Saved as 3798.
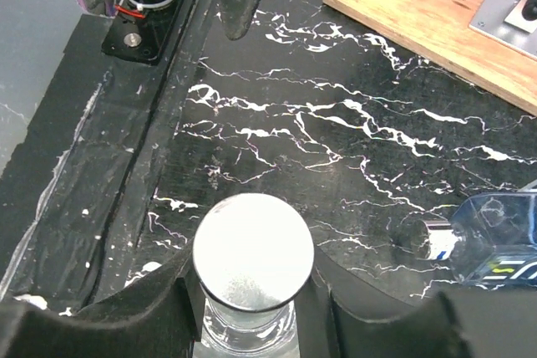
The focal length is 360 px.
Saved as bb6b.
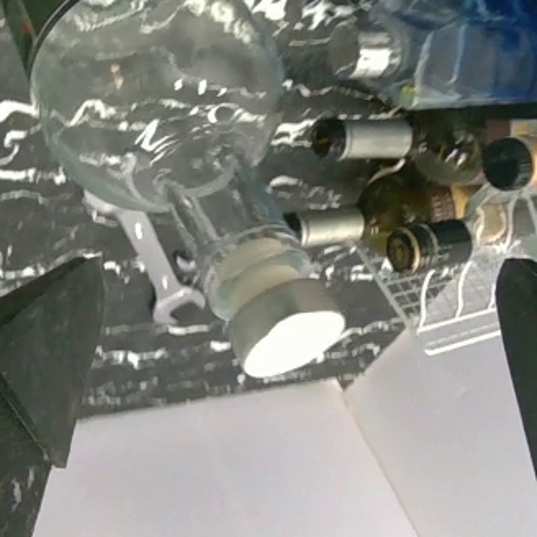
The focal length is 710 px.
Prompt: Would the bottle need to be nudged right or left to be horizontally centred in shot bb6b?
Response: Right

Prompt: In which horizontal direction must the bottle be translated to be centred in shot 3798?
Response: Left

